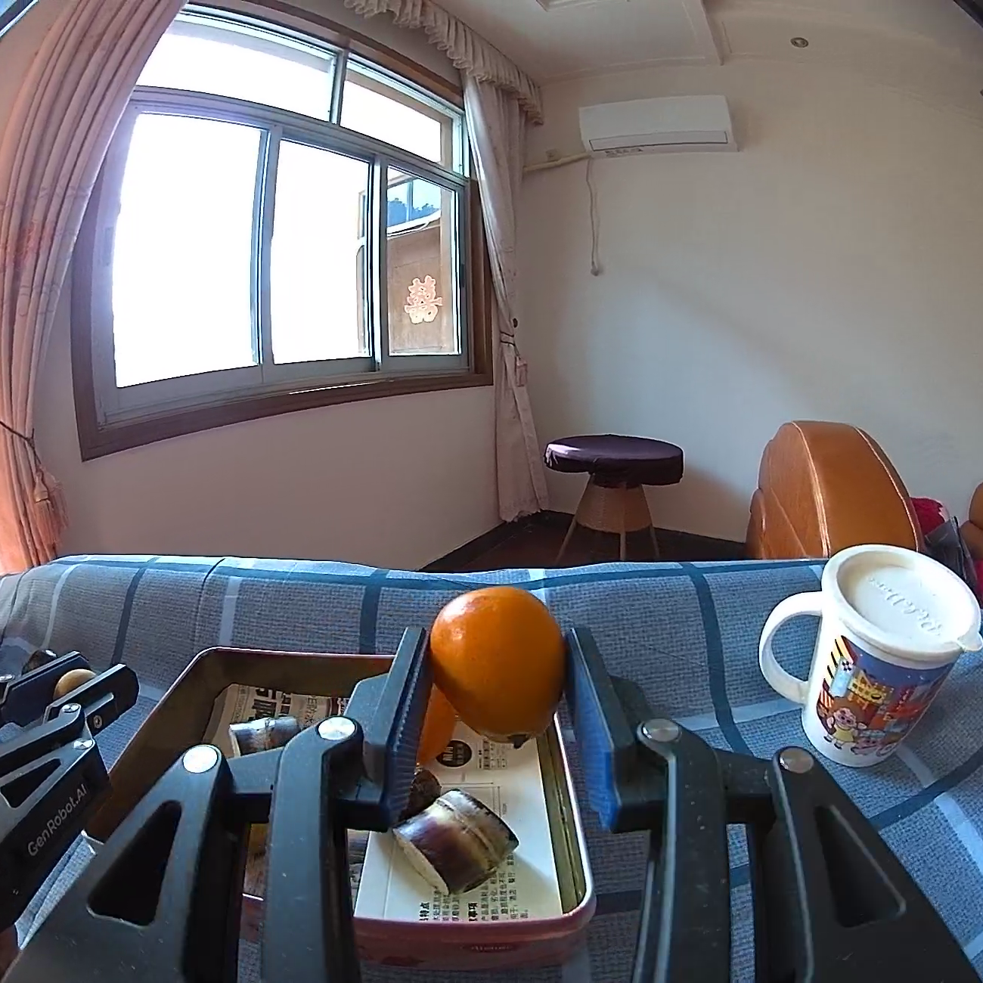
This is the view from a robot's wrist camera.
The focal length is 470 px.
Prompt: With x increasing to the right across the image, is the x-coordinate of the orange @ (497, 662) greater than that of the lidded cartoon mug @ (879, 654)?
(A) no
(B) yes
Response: A

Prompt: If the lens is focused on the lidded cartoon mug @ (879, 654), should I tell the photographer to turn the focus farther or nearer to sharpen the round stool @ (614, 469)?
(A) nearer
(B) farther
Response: B

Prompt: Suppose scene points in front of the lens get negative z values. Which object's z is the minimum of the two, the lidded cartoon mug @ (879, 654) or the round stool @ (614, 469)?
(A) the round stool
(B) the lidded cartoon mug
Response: A

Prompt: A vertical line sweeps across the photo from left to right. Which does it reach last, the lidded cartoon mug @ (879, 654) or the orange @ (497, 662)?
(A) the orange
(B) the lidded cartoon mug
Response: B

